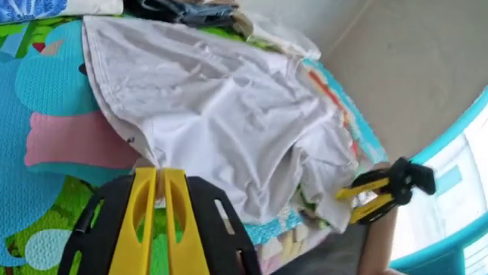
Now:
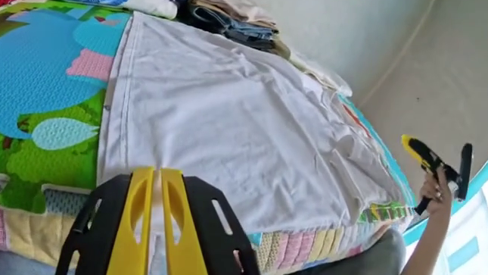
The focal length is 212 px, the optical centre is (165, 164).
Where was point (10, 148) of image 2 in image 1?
out of view
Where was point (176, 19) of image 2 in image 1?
[125, 14]
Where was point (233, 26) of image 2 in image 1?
[188, 12]
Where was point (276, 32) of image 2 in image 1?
[236, 7]
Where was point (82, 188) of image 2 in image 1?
out of view
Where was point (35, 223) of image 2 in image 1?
out of view
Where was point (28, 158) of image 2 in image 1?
out of view
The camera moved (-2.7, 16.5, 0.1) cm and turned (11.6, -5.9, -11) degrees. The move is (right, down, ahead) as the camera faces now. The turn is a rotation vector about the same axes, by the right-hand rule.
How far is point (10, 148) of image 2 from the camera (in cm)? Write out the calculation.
In image 1: out of view, so can't triangulate
Estimated depth ≈ 19.7 cm
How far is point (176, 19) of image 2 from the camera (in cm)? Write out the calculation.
In image 1: (125, 14)
Lens distortion: too large to triangulate
Estimated depth ≈ 70.2 cm
